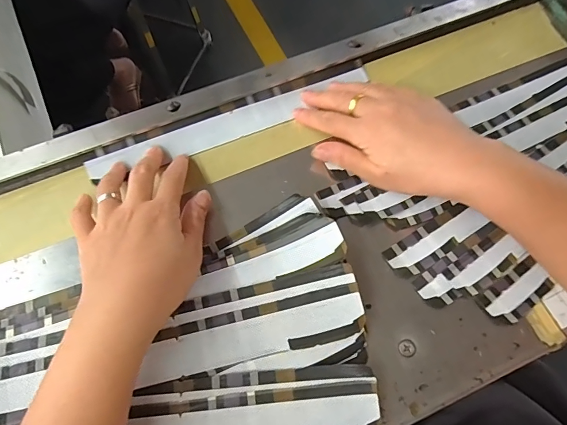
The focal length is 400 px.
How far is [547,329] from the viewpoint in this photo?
0.29 m

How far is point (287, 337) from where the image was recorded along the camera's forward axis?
0.923 ft

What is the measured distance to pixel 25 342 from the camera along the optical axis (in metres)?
0.28

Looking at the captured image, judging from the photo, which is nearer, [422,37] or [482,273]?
[482,273]

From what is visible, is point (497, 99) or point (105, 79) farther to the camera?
point (105, 79)

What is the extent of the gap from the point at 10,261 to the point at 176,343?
150 mm

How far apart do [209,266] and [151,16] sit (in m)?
0.99

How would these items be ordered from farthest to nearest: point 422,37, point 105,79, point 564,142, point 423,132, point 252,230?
1. point 105,79
2. point 422,37
3. point 564,142
4. point 252,230
5. point 423,132

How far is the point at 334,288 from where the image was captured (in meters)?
0.29

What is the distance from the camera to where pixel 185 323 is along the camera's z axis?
11.08 inches

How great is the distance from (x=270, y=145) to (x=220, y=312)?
148 mm

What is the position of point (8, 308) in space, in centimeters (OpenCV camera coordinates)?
(-20.2, 7.0, 29.2)

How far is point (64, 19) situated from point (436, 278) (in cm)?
88.6

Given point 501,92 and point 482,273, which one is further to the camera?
point 501,92

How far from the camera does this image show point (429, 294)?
0.30 meters

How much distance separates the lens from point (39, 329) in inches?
11.03

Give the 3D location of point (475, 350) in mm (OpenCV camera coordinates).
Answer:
(139, 99, 287)

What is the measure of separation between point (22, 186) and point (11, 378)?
0.503 ft

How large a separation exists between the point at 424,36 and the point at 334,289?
262mm

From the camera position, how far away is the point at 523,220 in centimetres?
26.6

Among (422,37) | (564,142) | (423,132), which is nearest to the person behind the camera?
(423,132)

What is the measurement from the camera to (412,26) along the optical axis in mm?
385

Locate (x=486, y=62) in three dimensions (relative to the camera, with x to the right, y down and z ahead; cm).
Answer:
(19.1, -14.1, 37.3)
